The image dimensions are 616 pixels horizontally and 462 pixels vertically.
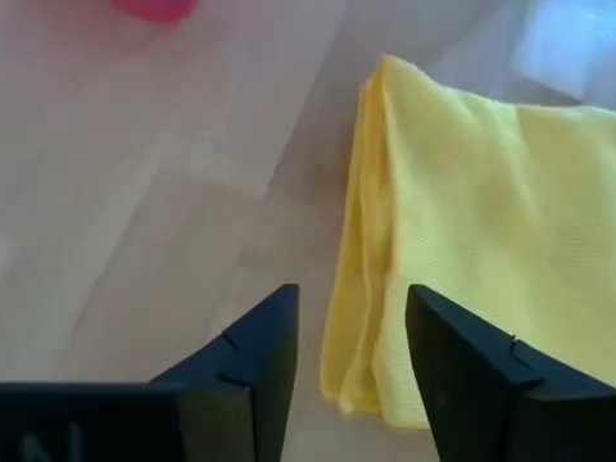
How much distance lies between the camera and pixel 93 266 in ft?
0.544

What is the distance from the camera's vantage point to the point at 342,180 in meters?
0.191

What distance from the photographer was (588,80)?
23.0 centimetres

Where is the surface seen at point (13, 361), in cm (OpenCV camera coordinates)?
(-10.8, 4.8, 15.2)

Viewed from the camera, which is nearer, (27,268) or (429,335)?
(429,335)

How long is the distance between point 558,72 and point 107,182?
0.793 feet

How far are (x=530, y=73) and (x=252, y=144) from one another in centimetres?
16.0

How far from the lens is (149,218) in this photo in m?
0.175

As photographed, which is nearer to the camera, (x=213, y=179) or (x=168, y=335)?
(x=168, y=335)

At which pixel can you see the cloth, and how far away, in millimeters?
(494, 244), 177 millimeters

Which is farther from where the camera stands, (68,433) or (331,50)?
(331,50)

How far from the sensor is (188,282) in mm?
169

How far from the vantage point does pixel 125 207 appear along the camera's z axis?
17.4 cm

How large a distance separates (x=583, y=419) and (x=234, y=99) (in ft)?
0.606

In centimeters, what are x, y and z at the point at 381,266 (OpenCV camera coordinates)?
(3.0, 1.4, 16.6)

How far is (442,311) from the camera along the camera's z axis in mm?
87

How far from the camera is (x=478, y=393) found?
67 millimetres

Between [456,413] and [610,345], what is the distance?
0.464ft
